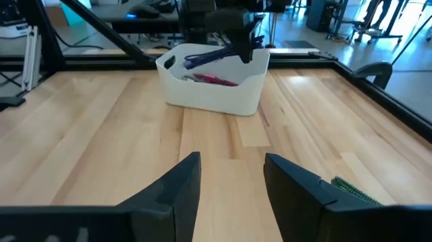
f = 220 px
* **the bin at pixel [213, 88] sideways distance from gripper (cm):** 1.4 to the left
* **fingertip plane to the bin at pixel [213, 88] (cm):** 26.8
